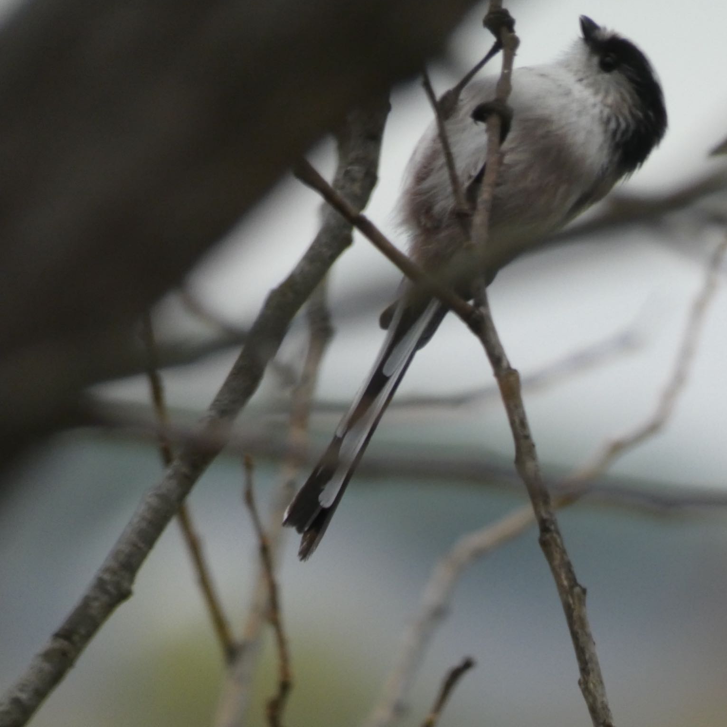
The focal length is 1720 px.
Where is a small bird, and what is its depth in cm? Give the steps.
Location: (529, 203)
Opposite edges: (284, 522), (622, 40)
Size in the image = sqrt((622 - 284)**2 + (522 - 40)**2) = 589 px
Real size ~ 11.0 cm
Distance from the camera = focal length * real size / size in the image = 1720 * 11.0 / 589 = 32.1 cm
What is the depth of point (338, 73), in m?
0.153
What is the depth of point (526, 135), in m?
0.321
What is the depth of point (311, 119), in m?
0.153
